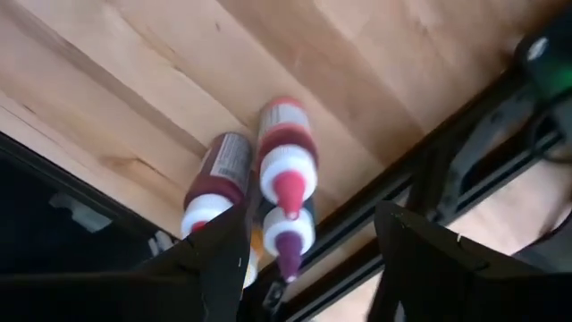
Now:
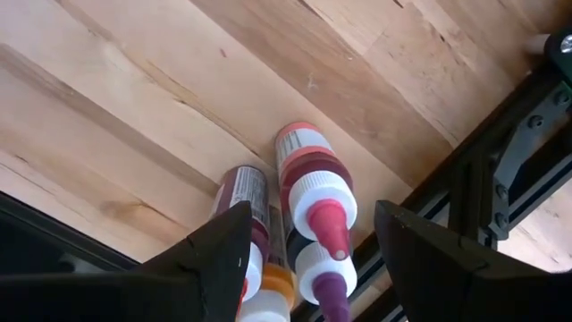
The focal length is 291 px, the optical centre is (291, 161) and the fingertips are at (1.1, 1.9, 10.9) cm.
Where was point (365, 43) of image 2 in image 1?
[353, 28]
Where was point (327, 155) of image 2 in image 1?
[299, 131]
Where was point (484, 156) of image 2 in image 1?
[449, 145]
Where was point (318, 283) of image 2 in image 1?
[279, 238]
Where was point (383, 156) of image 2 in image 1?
[360, 135]
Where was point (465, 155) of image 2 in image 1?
[432, 142]
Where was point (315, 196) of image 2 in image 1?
[282, 167]
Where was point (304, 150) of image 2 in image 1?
[280, 126]
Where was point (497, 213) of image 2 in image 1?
[447, 196]
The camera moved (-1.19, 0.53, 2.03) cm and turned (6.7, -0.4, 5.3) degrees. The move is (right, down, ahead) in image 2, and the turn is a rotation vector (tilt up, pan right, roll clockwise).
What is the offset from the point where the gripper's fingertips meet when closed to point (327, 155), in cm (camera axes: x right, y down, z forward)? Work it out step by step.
In image 1: (299, 131)
Lens distortion: small
Corrected for the turn = (299, 131) rotated by (-6.7, 0.4, -5.3) degrees = (300, 164)
Shift in x = 300 - 327 = -27 px
Pixels from centre = 300 - 291 = 9 px
Depth = (focal length * move right - pixels from centre * move ahead) / shift = (291 * (-1.19) - 9 * 2.03) / (-27) = (-346.29 - 18.27) / (-27) = -364.56 / (-27) = 13.5 cm
Right of the camera = (x - centre x) * depth / focal length = (327 - 291) * 13.5 / 291 = 1.7 cm
Down from the camera = (y - centre y) * depth / focal length = (155 - 161) * 13.5 / 291 = -0.3 cm
From the fingertips = (right, down, depth) - fingertips = (1.7, -0.3, 13.5) - (1.1, 1.9, 10.9) = (0.6, -2.2, 2.6) cm
Between the fingers? no
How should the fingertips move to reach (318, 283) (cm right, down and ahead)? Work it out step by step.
In image 1: (279, 238)
Lens distortion: small
Corrected for the turn = (279, 238) rotated by (-6.7, 0.4, -5.3) degrees = (290, 276)
Shift in x = 290 - 318 = -28 px
Pixels from centre = 290 - 291 = -1 px
Depth = (focal length * move right - pixels from centre * move ahead) / shift = (291 * (-1.19) - (-1) * 2.03) / (-28) = (-346.29 - (-2.03)) / (-28) = -344.26 / (-28) = 12.3 cm
Right of the camera = (x - centre x) * depth / focal length = (318 - 291) * 12.3 / 291 = 1.1 cm
Down from the camera = (y - centre y) * depth / focal length = (283 - 161) * 12.3 / 291 = 5.2 cm
From the fingertips = (right, down, depth) - fingertips = (1.1, 5.2, 12.3) - (1.1, 1.9, 10.9) = (0.0, 3.3, 1.4) cm
Between the fingers? no
